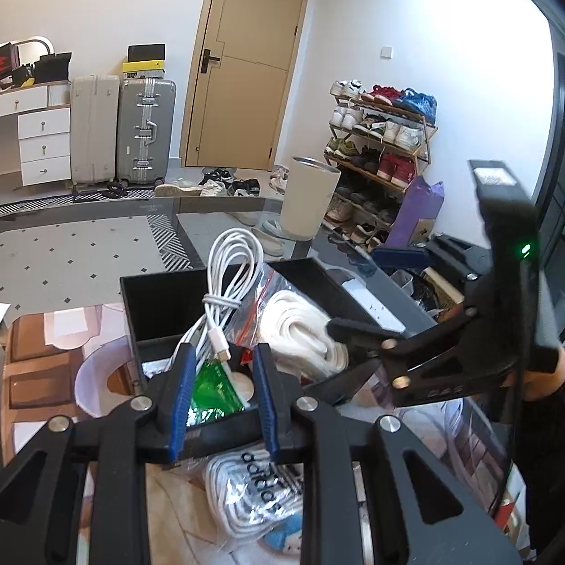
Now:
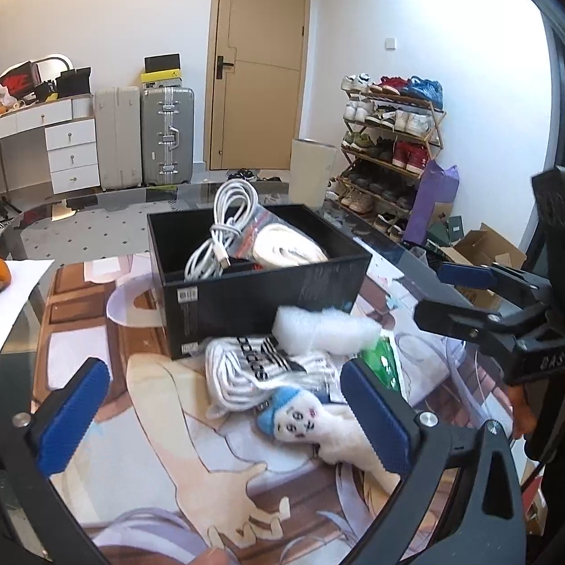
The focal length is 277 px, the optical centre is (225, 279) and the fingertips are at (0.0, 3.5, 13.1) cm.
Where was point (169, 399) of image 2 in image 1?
[167, 520]
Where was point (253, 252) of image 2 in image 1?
[259, 338]
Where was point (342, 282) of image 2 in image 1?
[358, 376]
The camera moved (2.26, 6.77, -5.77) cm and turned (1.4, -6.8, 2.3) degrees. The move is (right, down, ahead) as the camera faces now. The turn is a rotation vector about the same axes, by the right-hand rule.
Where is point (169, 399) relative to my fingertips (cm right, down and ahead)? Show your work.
In image 1: (167, 520)
Lens distortion: too large to triangulate
Depth ≈ 17.9 cm
Right of the camera ≈ -4.0 cm
Down from the camera ≈ 8.4 cm
Offset = (right, down, depth) - fingertips = (-4.0, 8.4, 17.9) - (0.0, 3.5, 13.1) = (-4.0, 4.9, 4.8) cm
Between the fingers? no
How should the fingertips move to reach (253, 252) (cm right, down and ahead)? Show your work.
In image 1: (259, 338)
Lens distortion: small
With the camera's turn undone = (259, 338) rotated by (-1.4, 6.8, -2.3) degrees = (296, 344)
Disparity in y = 344 - 252 = 92 px
Pixels from centre = 344 - 279 = 65 px
Depth = (focal length × move down - pixels from centre × move ahead) / disparity = (277 × 6.77 - 65 × (-5.77)) / 92 = (1875.29 - (-375.05)) / 92 = 2250.34 / 92 = 24.5 cm
Right of the camera = (x - centre x) × depth / focal length = (253 - 225) × 24.5 / 277 = 2.5 cm
Down from the camera = (y - centre y) × depth / focal length = (252 - 279) × 24.5 / 277 = -2.4 cm
Offset = (right, down, depth) - fingertips = (2.5, -2.4, 24.5) - (0.0, 3.5, 13.1) = (2.5, -5.9, 11.4) cm
Between the fingers? no
